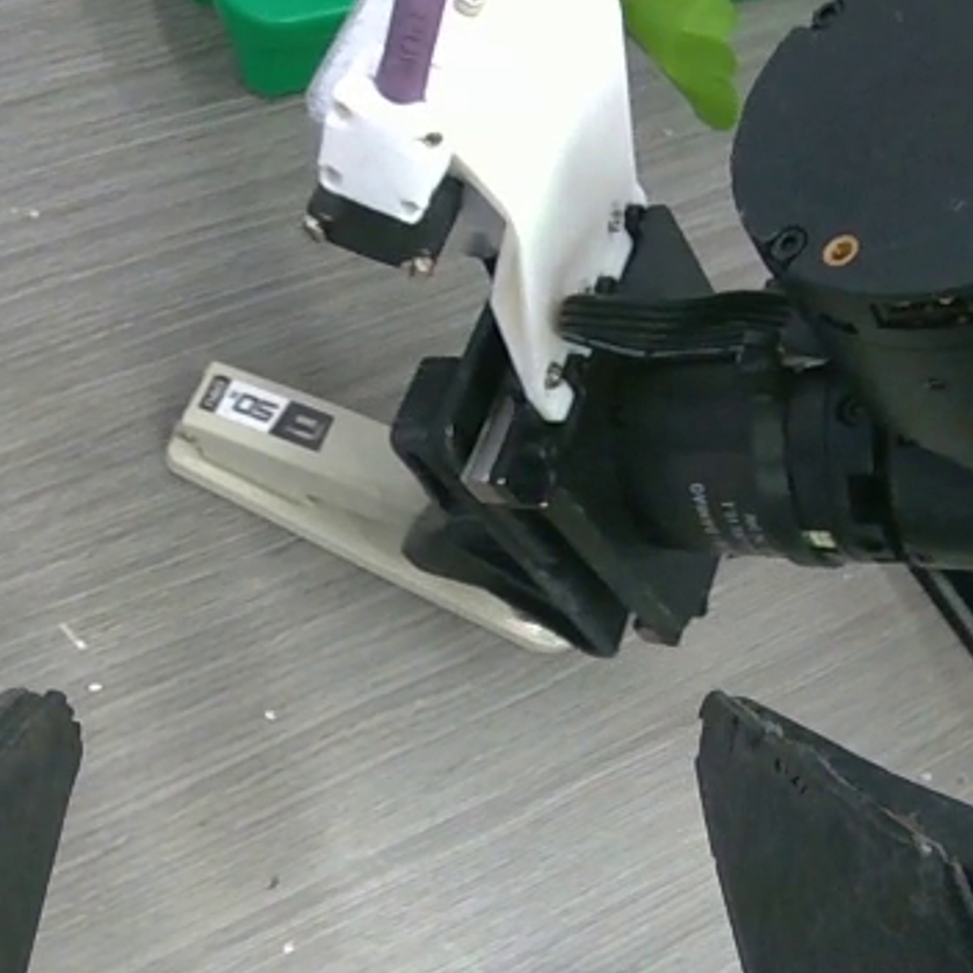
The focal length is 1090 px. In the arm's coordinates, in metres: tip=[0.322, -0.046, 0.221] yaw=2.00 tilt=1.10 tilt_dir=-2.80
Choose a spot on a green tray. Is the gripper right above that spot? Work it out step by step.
Green tray: pixel (280, 6)
Spot straight below the gripper: (269, 775)
Gap right in the picture: about -0.007 m
Gap up in the picture: about 0.227 m
Picture right, in the arm's axes = (cos(yaw), sin(yaw)) = (cos(2.00), sin(2.00)) = (-0.416, 0.909)
Picture up, in the arm's axes = (-sin(yaw), cos(yaw)) = (-0.909, -0.416)
Move = gap right * picture right + gap up * picture up = -0.007 * (-0.416, 0.909) + 0.227 * (-0.909, -0.416) = (-0.203, -0.101) m
New position = tip + move = (0.322, -0.046) + (-0.203, -0.101) = (0.119, -0.147) m
Distance to move = sqrt((-0.203)^2 + (-0.101)^2) = 0.227 m
Lined up (within 0.02 m)? 0.227 >= 0.02, so no
